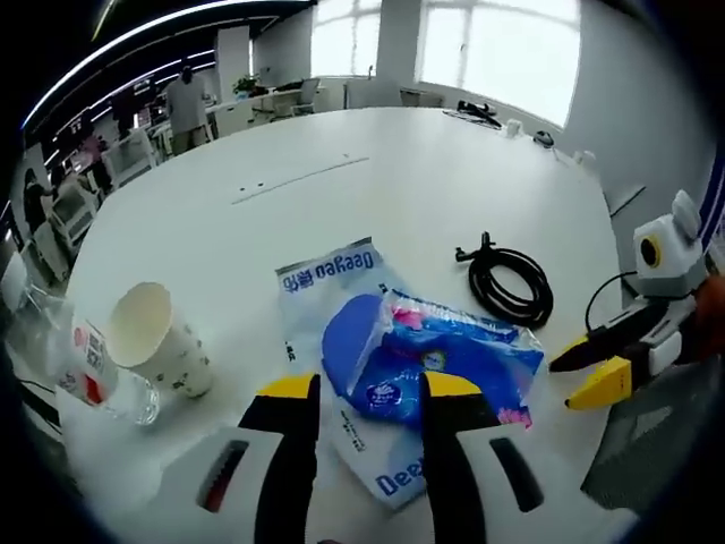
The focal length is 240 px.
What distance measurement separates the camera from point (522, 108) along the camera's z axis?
1.526 metres

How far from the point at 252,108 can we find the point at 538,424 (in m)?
3.537

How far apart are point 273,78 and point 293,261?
6.249 meters

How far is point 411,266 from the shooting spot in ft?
0.836

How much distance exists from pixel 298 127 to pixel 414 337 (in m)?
0.792

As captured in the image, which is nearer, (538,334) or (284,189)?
(538,334)

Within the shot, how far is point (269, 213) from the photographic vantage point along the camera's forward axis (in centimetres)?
31.3

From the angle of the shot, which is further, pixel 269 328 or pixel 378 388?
pixel 269 328

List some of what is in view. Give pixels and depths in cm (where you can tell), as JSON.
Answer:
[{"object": "paper cup", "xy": [159, 339]}, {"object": "white table", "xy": [373, 159], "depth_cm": 46.6}, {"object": "coiled black cable", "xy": [509, 286]}, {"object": "clear printed bag", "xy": [329, 278]}, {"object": "clear bottle", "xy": [92, 368]}, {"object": "blue plastic packet", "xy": [425, 358], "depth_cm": 15.8}]

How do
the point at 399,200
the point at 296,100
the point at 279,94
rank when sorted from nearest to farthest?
the point at 399,200
the point at 279,94
the point at 296,100

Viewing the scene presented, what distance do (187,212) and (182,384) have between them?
32.8 cm

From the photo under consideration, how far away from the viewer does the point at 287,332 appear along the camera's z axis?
179 millimetres

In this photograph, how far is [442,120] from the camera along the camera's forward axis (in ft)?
3.030

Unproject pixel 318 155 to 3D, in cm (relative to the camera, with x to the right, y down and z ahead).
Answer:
(-11.1, -24.8, 47.0)

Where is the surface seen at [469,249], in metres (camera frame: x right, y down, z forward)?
(0.124, -0.025, 0.281)

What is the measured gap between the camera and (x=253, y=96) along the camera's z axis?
2.370 meters

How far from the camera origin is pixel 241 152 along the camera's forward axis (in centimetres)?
51.3

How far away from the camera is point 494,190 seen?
0.413 metres
